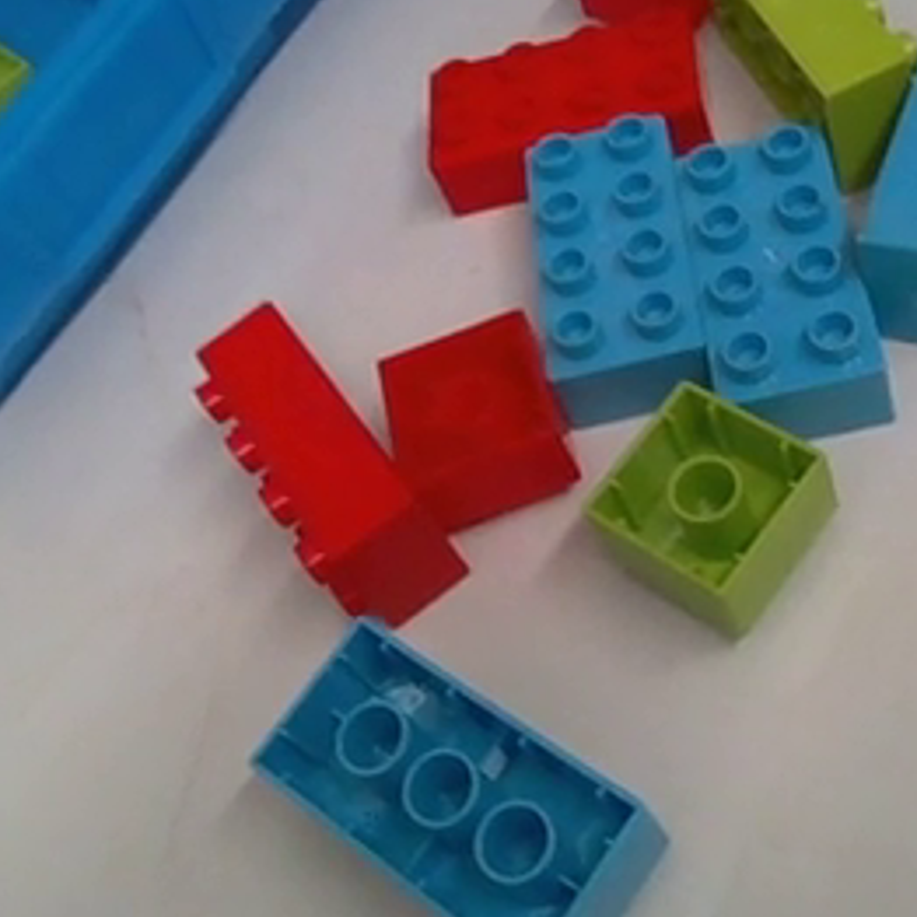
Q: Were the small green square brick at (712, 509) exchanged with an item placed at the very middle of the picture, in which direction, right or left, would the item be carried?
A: Right
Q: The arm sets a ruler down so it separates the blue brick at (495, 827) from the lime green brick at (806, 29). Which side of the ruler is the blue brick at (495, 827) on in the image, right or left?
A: Left
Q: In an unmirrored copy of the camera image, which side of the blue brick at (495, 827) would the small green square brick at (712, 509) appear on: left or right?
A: Right
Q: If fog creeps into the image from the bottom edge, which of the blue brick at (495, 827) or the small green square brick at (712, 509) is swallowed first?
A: The blue brick
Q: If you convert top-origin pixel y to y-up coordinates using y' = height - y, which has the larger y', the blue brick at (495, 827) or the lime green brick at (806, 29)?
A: The lime green brick
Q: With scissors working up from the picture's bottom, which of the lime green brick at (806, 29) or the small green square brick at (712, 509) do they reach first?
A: The small green square brick
